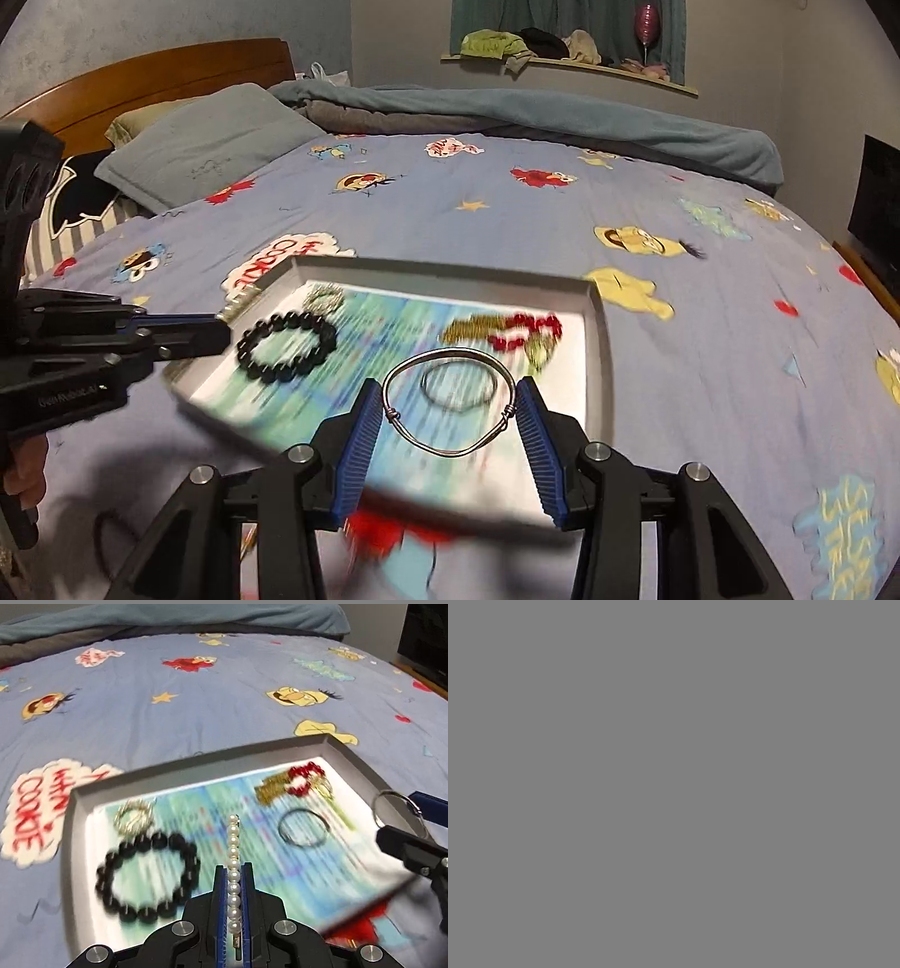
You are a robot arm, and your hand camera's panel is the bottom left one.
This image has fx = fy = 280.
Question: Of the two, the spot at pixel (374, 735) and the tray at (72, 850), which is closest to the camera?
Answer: tray at (72, 850)

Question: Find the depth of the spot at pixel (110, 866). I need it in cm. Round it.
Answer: 21

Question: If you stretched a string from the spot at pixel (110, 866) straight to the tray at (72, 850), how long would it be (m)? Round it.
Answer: 0.04

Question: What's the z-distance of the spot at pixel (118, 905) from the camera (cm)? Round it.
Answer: 18

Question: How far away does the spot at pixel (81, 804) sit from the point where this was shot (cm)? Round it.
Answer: 25

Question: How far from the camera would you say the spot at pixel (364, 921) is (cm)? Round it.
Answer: 18

